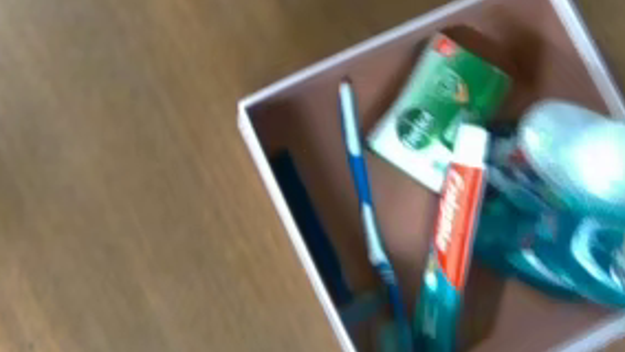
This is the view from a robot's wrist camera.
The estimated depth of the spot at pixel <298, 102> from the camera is 18.5 inches.
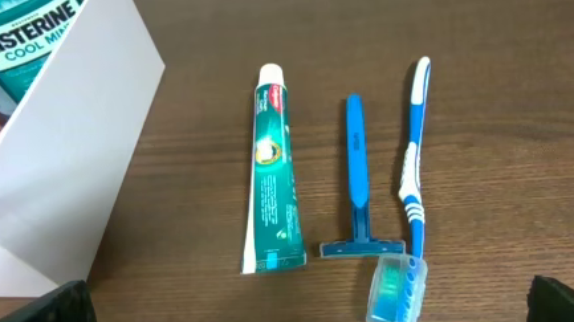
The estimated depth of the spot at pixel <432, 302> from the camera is 8.1 inches.
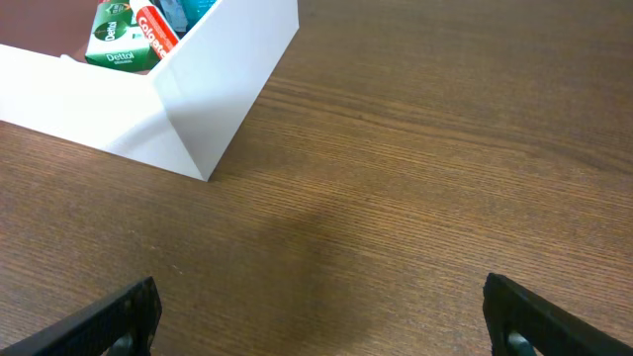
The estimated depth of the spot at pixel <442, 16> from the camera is 12.9 inches.
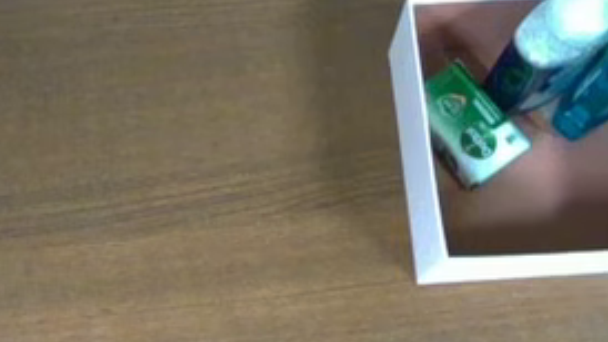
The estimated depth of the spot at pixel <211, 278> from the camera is 21.0 inches.
